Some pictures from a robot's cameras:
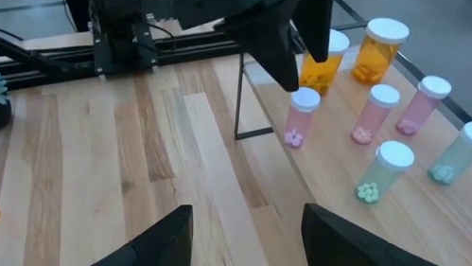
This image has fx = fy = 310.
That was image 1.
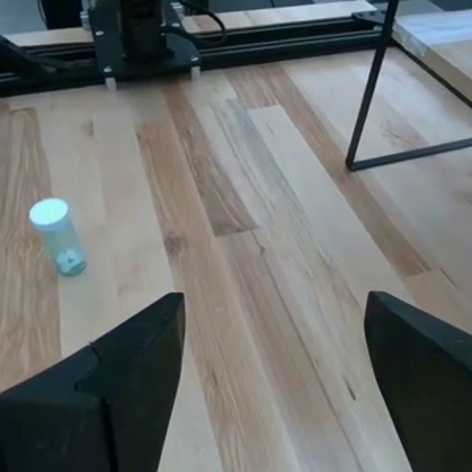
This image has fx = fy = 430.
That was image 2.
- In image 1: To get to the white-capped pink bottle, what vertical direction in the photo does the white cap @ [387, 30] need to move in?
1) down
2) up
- 1
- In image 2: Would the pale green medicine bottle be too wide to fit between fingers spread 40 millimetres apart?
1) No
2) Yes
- 1
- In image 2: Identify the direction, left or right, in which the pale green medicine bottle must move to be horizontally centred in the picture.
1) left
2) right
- 2
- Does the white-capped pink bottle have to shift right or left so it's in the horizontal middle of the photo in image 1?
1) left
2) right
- 1
